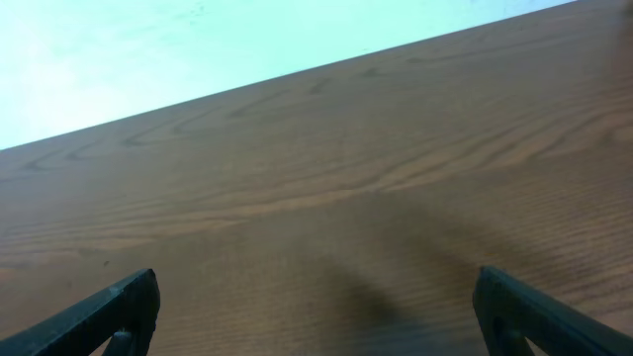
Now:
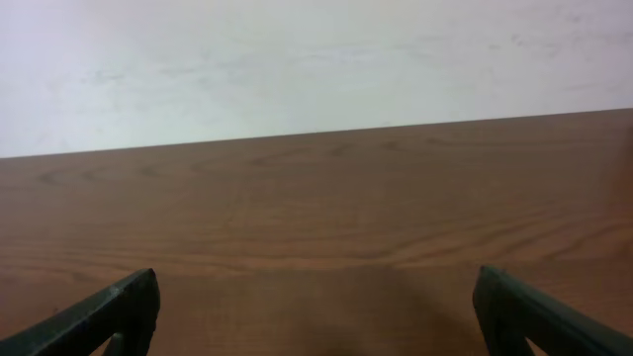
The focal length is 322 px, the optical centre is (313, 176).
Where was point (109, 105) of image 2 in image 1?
[75, 81]
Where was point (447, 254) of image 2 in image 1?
[433, 171]
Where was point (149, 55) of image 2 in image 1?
[101, 18]
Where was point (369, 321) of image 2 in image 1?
[362, 245]
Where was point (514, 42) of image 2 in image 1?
out of view
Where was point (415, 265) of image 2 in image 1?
[403, 186]
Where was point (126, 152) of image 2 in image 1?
[106, 127]
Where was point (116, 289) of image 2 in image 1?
on the gripper
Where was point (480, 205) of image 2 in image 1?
[464, 117]
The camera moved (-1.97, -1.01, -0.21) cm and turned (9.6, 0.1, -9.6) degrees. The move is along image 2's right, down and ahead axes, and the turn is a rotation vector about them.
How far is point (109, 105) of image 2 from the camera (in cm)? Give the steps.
In image 1: (75, 81)
Lens distortion: small
With the camera's turn undone = (75, 81) rotated by (-9.6, -0.1, 9.6) degrees = (98, 101)
Disparity in x = 98 − 109 = -11 px
Pixels from centre = 98 − 313 = -215 px
Depth = (focal length × move right − pixels from centre × move ahead) / disparity = (322 × (-1.97) − (-215) × (-0.21)) / (-11) = (-634.34 − 45.15) / (-11) = -679.49 / (-11) = 61.8 cm
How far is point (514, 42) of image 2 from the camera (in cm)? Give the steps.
In image 1: out of view, so can't triangulate
Estimated depth ≈ 52.9 cm
